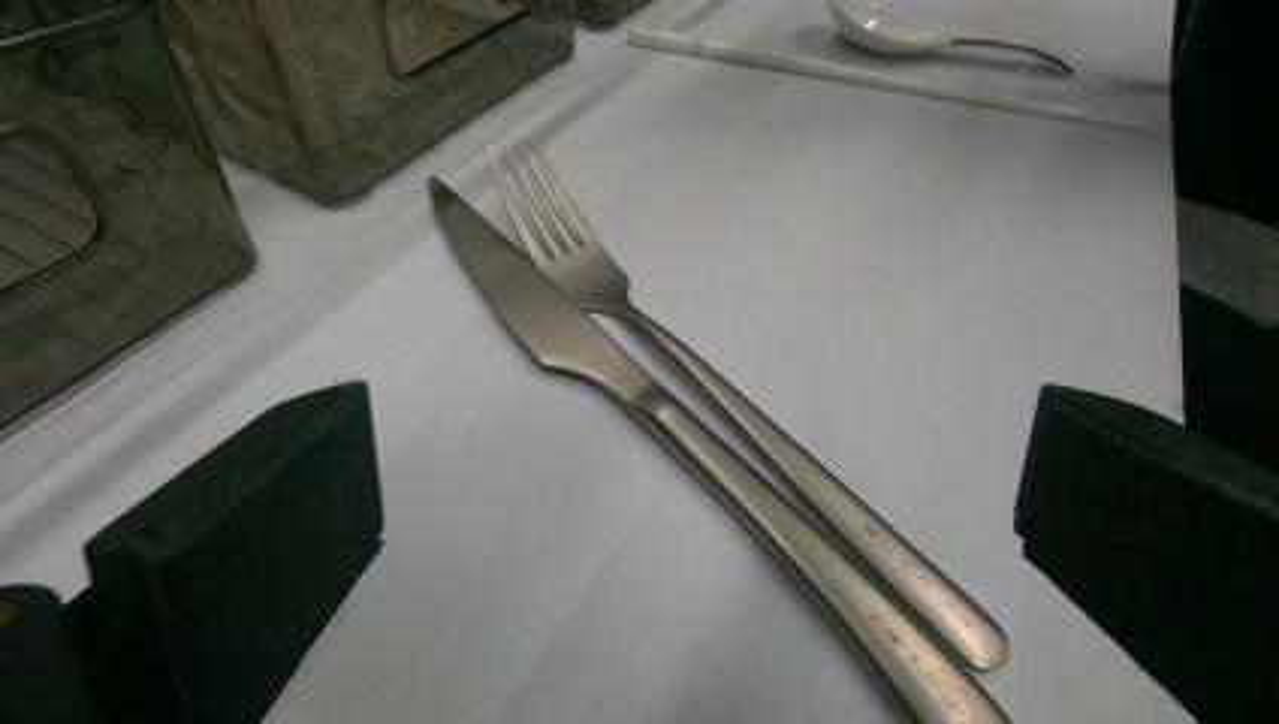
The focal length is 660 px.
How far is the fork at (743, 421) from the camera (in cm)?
20.5
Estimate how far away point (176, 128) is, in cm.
16.3
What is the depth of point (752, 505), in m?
0.16
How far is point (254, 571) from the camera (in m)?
0.06
